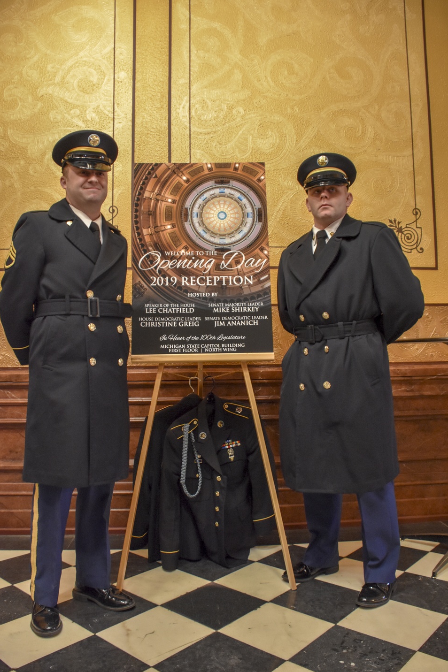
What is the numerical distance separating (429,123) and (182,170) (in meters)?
1.72

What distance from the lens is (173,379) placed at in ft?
9.27

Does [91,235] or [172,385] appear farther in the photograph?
[172,385]

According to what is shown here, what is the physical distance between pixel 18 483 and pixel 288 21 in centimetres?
314

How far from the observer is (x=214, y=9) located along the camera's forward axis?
301 cm

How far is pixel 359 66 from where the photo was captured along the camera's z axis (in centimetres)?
306

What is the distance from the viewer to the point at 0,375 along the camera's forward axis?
281 cm

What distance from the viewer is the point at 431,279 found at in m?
3.02

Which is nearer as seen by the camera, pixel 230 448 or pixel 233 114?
pixel 230 448

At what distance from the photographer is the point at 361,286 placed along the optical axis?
204 cm

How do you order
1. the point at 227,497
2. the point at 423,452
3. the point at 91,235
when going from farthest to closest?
the point at 423,452
the point at 227,497
the point at 91,235

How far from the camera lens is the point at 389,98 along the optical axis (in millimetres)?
3052

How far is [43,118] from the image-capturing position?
2978mm

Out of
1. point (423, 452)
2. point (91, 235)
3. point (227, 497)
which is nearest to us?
point (91, 235)

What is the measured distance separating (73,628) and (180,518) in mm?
710

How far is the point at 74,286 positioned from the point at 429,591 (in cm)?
189

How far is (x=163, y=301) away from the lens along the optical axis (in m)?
2.23

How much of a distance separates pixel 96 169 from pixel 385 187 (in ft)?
5.97

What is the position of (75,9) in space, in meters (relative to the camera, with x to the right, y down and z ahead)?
(-0.90, -1.98, 3.01)

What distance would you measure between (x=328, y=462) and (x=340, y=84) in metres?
2.30

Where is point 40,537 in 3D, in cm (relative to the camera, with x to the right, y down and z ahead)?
(-68, 75, 188)

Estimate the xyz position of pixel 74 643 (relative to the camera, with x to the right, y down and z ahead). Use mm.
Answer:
(-508, 1047, 1725)

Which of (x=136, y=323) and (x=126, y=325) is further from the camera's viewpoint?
(x=126, y=325)
